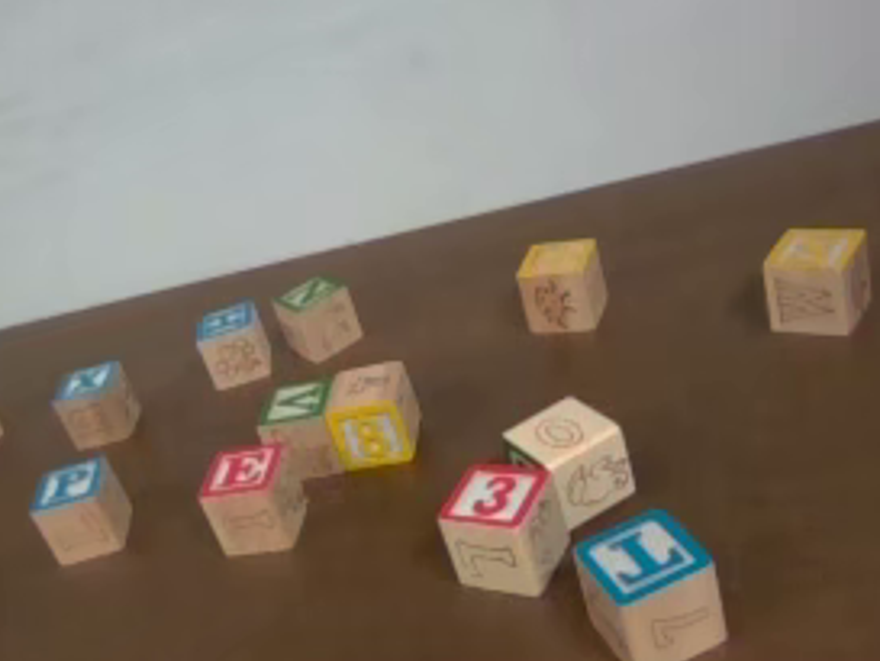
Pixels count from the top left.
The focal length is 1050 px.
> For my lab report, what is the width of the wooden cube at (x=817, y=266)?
0.038 metres
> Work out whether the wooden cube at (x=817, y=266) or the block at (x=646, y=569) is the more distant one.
the wooden cube
